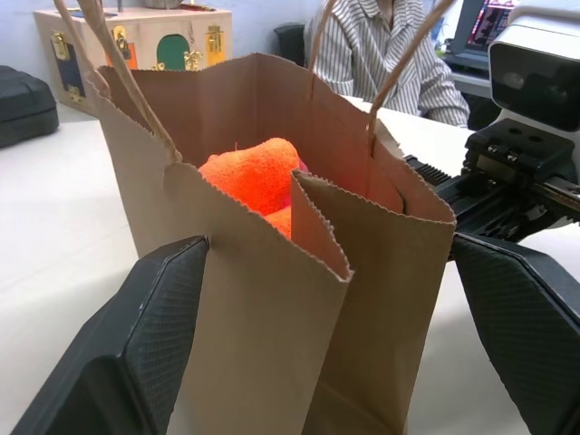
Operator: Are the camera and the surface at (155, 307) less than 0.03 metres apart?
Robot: No
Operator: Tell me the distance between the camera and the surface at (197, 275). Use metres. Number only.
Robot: 0.088
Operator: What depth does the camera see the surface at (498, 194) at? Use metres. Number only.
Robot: 0.168
